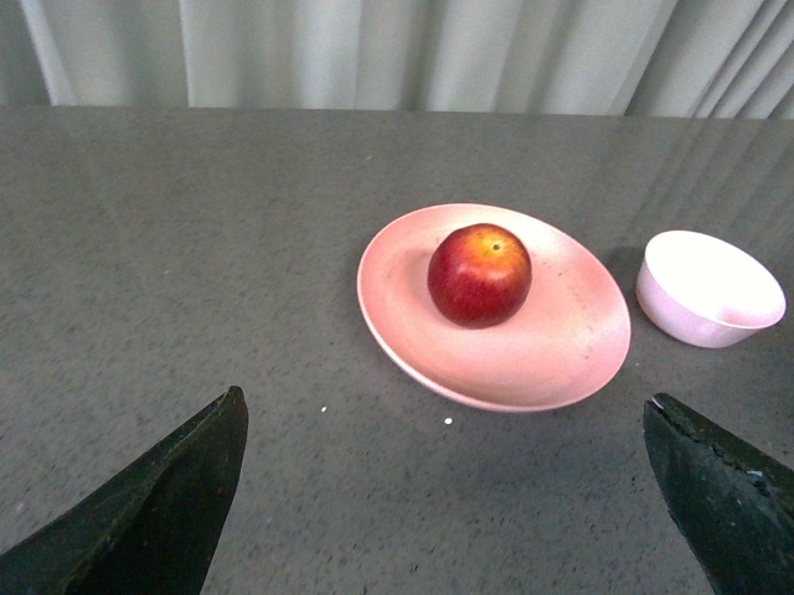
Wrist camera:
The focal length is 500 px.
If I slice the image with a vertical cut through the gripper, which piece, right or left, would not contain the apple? Left.
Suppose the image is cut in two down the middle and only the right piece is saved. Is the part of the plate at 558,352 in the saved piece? Yes.
